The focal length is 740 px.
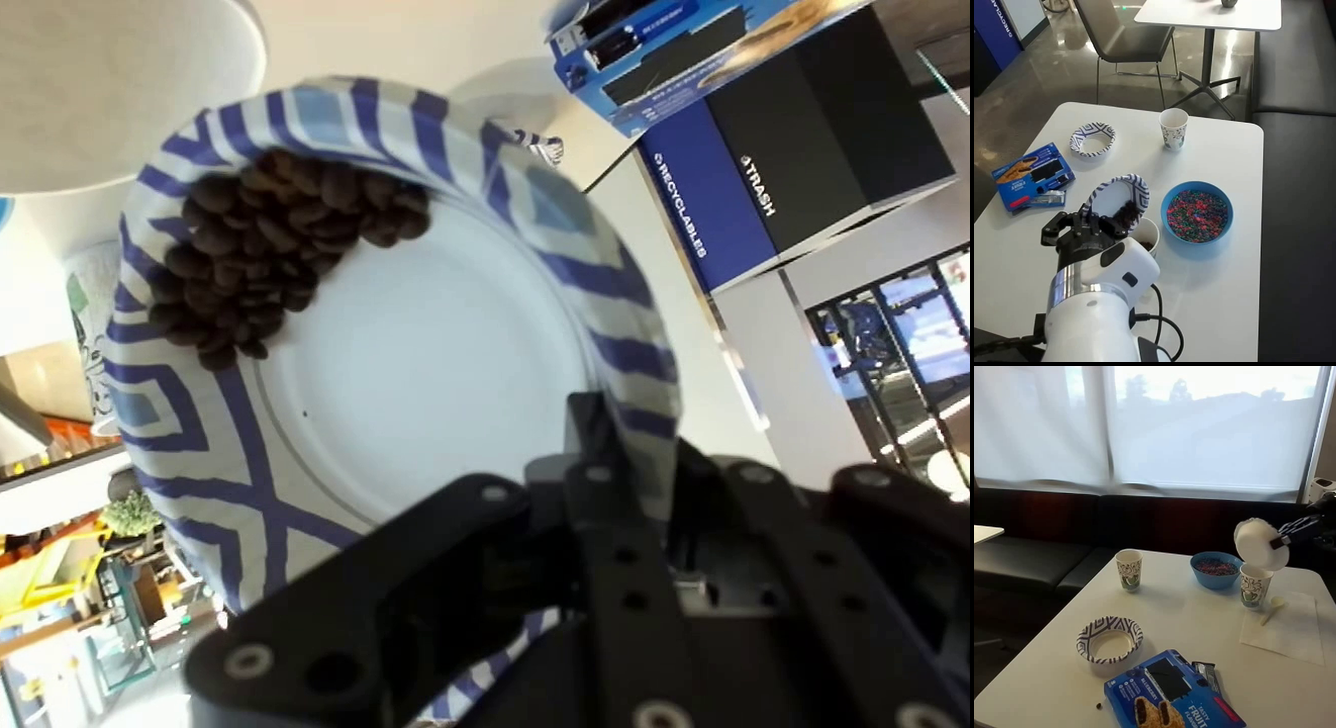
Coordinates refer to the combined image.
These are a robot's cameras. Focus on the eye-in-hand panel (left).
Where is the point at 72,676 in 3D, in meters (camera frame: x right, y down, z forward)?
(-2.830, 2.144, 5.041)

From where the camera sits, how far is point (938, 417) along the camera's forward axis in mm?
3909

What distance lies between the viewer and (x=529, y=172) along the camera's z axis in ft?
0.422

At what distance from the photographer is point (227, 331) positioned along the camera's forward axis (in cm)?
20.3

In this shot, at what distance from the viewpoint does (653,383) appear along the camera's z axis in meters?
0.130

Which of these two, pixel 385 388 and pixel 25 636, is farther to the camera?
pixel 25 636

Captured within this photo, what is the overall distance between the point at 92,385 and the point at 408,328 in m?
0.354

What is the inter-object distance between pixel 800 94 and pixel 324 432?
2.230 m

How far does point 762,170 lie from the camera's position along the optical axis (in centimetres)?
227.8

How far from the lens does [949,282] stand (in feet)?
13.000

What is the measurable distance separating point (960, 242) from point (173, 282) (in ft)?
14.853

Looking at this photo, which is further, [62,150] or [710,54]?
[710,54]

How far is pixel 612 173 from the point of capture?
2975 millimetres

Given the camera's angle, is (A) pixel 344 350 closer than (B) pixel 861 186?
Yes

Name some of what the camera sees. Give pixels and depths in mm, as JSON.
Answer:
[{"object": "plate", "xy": [446, 354], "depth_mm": 197}]

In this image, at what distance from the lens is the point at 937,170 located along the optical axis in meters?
2.083

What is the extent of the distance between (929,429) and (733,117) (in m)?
2.455

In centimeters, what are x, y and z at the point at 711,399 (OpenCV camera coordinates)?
(87.8, 13.5, 289.4)
